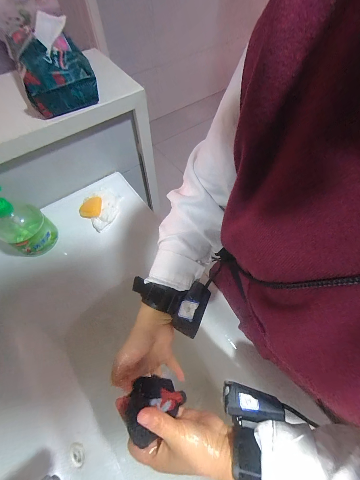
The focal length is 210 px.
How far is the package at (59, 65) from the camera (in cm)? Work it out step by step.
Opposite edges: (37, 11), (69, 113)
Physical span ≈ 19.5 cm
Span in pixels = √((69 - 37)² + (113 - 11)²) = 107 px
Distance from the camera = focal length · physical span / span in pixels = 210 · 19.5 / 107 = 38.3 cm
